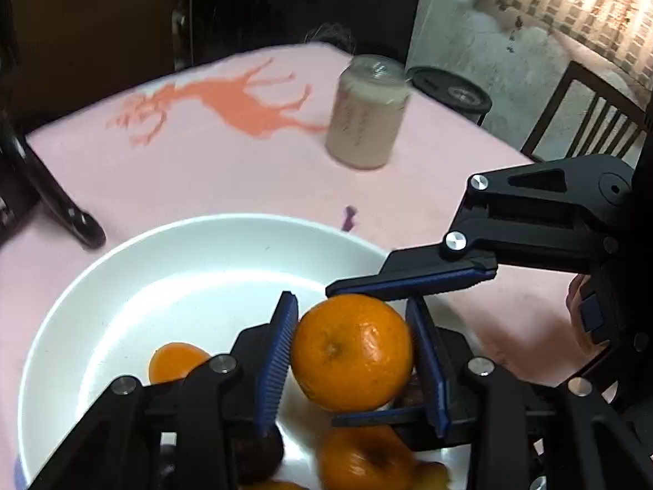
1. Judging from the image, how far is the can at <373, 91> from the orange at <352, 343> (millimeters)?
About 218 mm apart.
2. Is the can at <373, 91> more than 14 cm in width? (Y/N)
N.
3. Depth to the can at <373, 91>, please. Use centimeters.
Estimated at 26.2 cm.
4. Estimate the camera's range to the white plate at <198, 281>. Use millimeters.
Close to 187 mm.
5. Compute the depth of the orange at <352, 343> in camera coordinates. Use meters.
I'd estimate 0.093 m.
